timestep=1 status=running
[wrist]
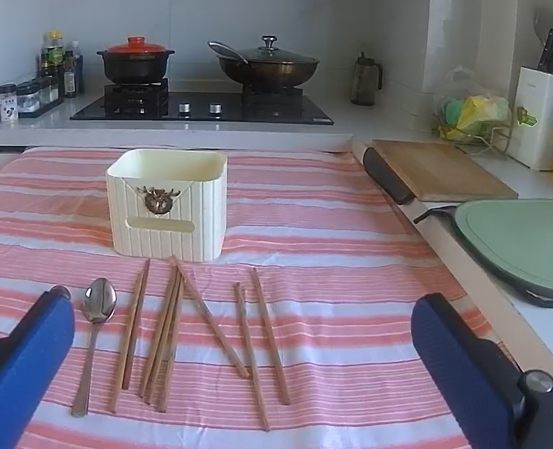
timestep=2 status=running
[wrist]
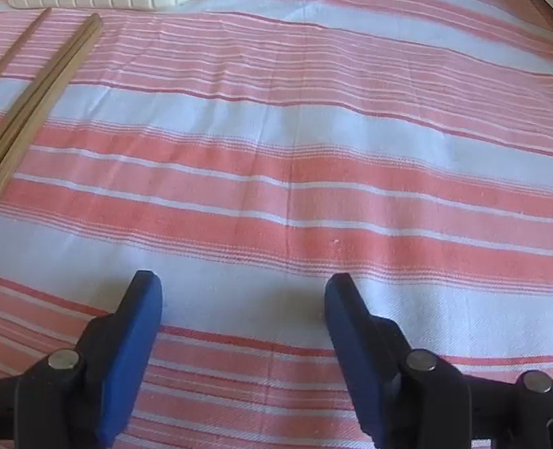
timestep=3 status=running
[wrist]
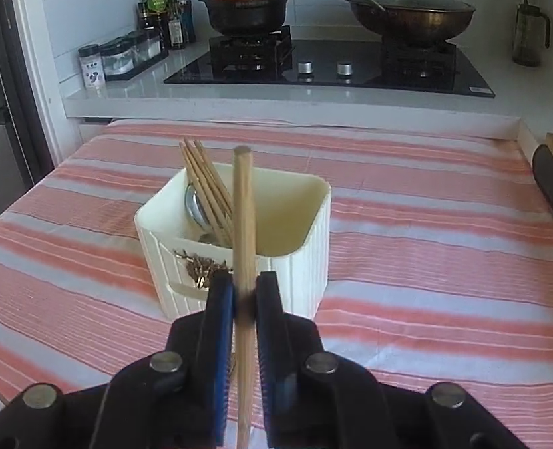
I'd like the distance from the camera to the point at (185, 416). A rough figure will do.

~69 mm

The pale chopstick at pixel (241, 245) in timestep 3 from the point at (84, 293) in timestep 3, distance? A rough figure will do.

~386 mm

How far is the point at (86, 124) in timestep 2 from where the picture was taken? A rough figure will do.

~162 mm

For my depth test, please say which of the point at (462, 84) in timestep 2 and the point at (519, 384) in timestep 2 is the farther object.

the point at (462, 84) in timestep 2

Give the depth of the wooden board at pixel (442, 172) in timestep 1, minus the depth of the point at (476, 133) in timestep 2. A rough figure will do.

570 mm

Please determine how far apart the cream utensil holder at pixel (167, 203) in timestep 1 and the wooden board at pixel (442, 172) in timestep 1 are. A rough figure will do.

~524 mm

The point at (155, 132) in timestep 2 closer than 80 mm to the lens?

no

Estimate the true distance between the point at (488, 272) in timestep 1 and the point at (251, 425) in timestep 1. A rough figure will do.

~341 mm

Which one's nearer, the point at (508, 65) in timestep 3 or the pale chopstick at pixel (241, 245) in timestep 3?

the pale chopstick at pixel (241, 245) in timestep 3

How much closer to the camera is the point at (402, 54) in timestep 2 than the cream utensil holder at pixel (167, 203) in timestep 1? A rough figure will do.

312 mm

